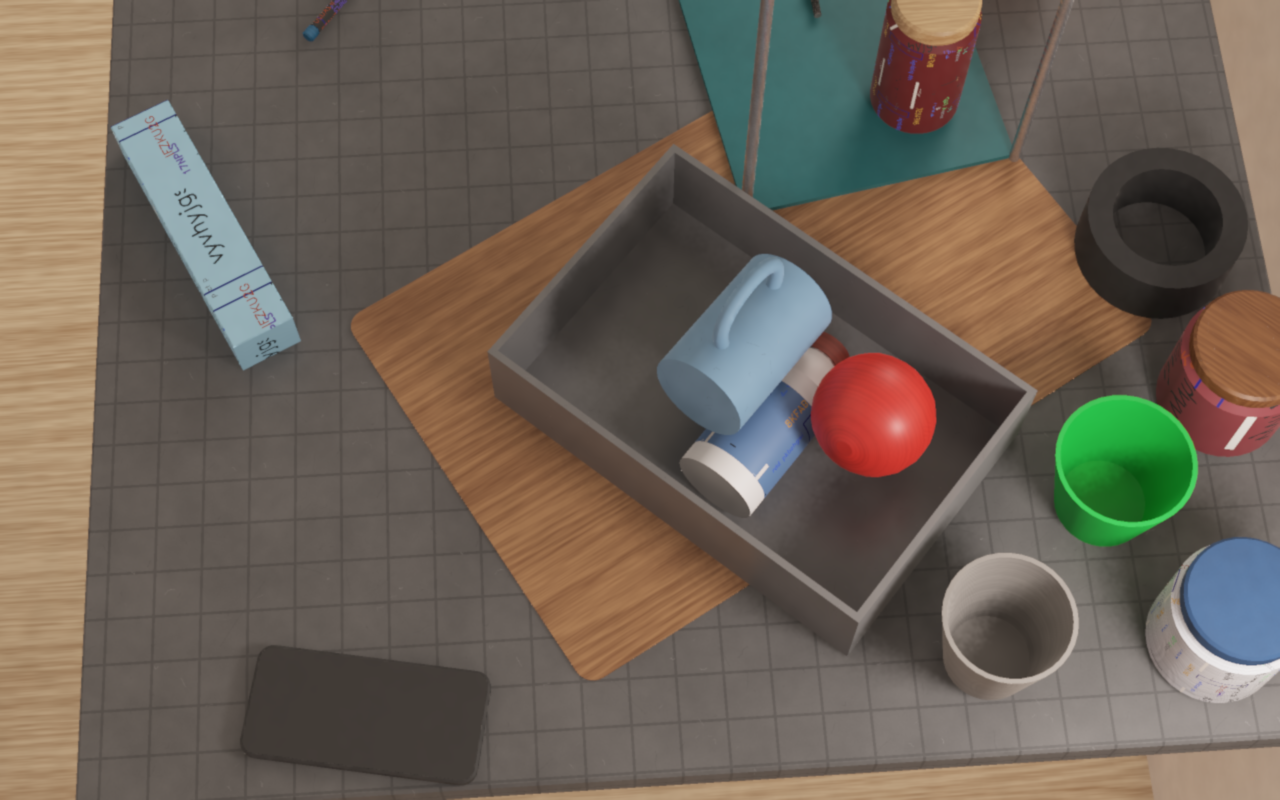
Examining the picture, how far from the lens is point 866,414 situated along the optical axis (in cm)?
126.6

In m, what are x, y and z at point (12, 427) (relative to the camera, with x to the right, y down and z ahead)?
(-0.744, 0.033, 2.380)

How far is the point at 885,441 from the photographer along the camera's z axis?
1269mm

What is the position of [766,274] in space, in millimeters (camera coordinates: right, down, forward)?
(79, -79, 1257)

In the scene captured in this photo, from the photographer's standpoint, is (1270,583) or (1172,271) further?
(1172,271)

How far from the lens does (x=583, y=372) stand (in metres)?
1.392

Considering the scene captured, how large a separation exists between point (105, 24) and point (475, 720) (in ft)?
5.240

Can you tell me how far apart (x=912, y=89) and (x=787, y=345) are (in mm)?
239

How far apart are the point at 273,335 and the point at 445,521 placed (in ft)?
0.578

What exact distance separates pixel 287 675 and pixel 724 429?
325 millimetres

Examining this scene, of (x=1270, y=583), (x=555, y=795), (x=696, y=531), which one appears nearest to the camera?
(x=1270, y=583)

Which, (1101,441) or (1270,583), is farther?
(1101,441)

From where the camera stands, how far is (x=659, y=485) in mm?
1297

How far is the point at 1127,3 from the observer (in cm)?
151.8

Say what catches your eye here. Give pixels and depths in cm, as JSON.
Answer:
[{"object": "bottle", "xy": [763, 437], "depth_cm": 131.1}]

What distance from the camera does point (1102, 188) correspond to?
1398 mm

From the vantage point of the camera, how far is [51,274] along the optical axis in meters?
2.460

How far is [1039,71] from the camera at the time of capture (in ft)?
4.442
